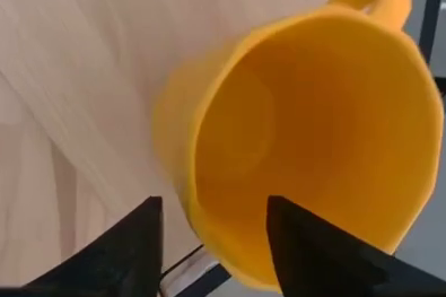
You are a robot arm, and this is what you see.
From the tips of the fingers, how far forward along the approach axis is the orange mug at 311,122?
That'd be 70 millimeters.
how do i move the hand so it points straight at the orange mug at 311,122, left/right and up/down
Slide 49 millimeters right and 6 millimeters up.
